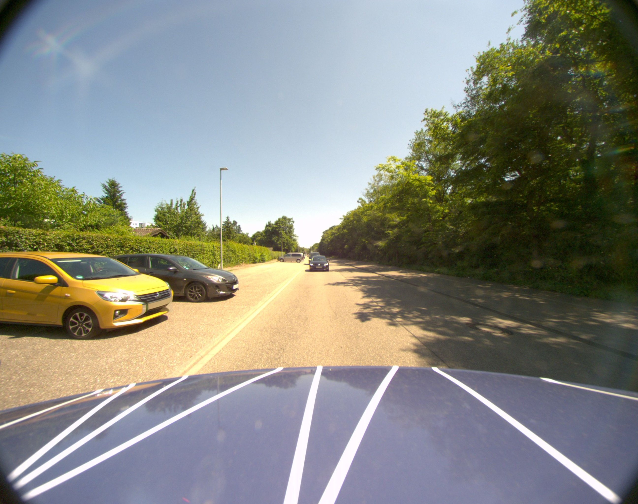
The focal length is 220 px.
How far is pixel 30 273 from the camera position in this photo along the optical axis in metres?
4.28

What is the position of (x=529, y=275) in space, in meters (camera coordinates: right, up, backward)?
(11.34, -1.14, -12.14)

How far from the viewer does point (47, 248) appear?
24.2 feet

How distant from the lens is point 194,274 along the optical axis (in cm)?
742

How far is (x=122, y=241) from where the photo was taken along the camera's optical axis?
1015cm

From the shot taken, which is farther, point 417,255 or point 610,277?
point 417,255

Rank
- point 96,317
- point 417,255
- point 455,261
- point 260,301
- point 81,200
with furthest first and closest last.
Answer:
point 417,255, point 455,261, point 81,200, point 260,301, point 96,317

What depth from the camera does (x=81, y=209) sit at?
31.2 feet

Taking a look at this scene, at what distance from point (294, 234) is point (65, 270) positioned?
2932 inches

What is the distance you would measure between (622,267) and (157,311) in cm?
1390

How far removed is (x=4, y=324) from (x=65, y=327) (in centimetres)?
104

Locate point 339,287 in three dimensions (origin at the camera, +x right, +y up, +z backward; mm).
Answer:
(1031, -1771, -11917)

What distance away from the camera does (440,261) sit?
18763mm

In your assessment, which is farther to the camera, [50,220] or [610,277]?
[610,277]

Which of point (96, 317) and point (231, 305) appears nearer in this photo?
point (96, 317)

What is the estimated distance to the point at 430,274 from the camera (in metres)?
17.5

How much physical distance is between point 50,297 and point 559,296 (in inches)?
572

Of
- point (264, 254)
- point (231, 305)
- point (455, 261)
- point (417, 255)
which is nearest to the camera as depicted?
point (231, 305)

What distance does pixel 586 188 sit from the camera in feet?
38.3

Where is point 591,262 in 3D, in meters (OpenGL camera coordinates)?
(10.60, -0.31, -8.74)

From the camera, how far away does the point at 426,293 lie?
33.6 feet

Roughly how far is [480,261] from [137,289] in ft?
57.8

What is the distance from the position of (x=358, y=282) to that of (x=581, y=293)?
31.4ft
